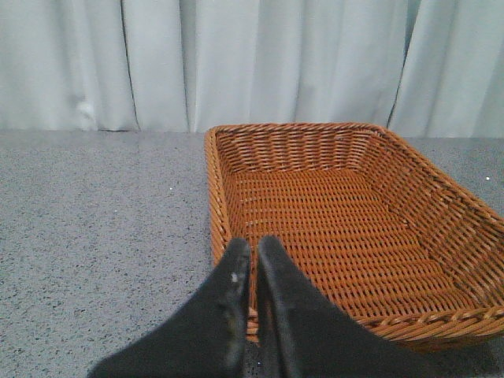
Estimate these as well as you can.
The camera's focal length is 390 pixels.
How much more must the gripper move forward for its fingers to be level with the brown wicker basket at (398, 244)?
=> Approx. 9 in.
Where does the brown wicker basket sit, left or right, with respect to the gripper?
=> Right.
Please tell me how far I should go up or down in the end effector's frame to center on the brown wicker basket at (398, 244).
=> 5 in down.
